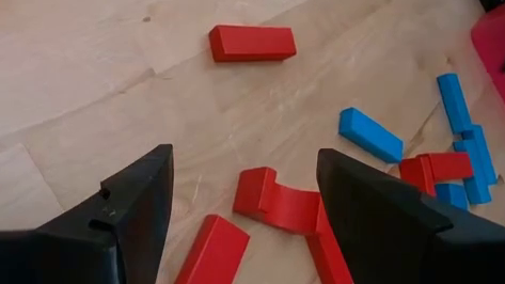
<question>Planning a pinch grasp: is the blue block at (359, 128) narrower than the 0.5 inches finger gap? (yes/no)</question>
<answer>No.</answer>
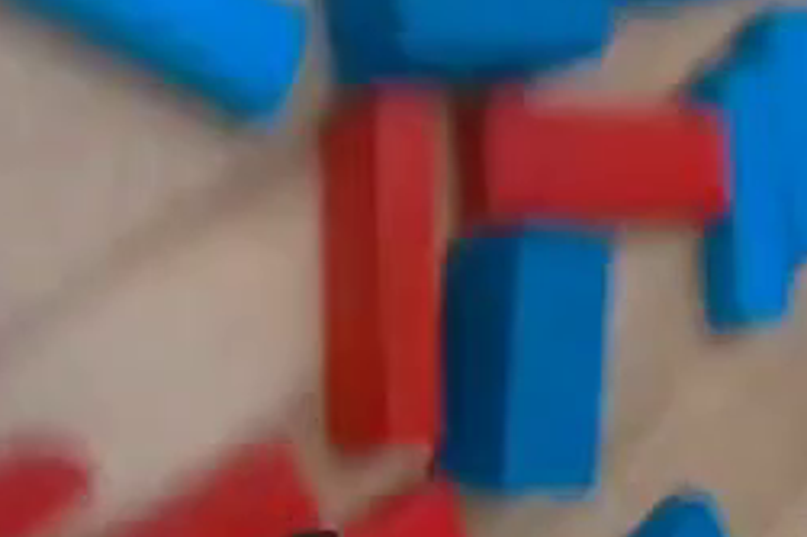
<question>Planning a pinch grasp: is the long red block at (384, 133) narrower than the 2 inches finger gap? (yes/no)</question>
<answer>Yes.</answer>
